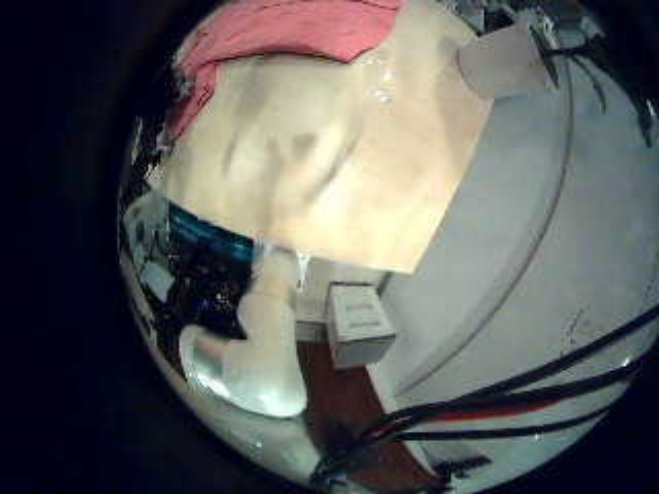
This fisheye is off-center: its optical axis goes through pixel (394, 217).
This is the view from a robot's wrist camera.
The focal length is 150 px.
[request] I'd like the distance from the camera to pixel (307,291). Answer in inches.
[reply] About 44in.
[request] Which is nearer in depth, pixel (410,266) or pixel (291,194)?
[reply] Pixel (291,194).
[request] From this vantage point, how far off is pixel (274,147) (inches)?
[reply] About 8in.
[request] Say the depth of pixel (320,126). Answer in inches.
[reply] About 9in.
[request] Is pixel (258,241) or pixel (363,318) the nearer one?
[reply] Pixel (258,241).
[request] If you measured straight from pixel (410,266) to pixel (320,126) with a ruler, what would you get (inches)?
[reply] About 16in.
